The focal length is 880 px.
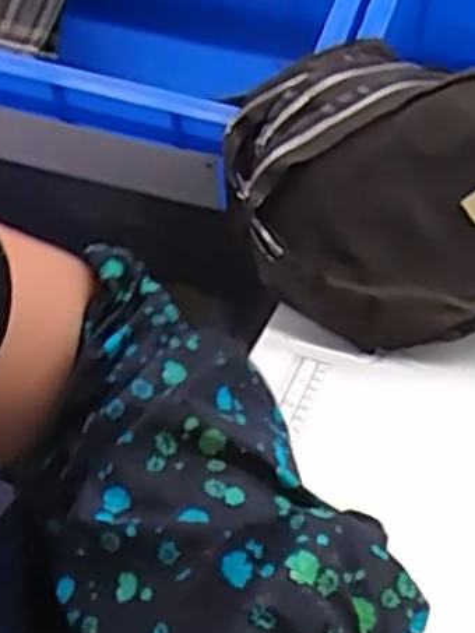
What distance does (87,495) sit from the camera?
305mm

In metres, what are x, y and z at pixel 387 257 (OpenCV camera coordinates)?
(0.089, -0.033, 0.533)

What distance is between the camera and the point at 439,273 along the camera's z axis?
53.2 centimetres

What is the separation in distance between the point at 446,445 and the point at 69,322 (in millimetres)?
243

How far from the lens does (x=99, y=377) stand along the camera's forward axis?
33.8 cm

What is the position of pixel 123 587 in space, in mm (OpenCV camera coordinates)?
(-37, 88, 278)

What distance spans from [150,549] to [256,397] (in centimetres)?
10.1

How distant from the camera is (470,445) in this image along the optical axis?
494 mm

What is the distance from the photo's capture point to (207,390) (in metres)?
0.327

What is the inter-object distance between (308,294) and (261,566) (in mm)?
287

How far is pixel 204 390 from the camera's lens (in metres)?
0.327

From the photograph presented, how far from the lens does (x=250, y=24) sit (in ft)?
2.926

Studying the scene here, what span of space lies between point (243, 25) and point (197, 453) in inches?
26.24

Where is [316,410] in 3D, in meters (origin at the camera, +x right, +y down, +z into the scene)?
(0.046, 0.056, 0.512)

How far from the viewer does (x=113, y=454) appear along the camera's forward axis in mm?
312

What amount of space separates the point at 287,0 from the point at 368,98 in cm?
33.7

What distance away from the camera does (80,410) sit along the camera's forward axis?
1.105ft
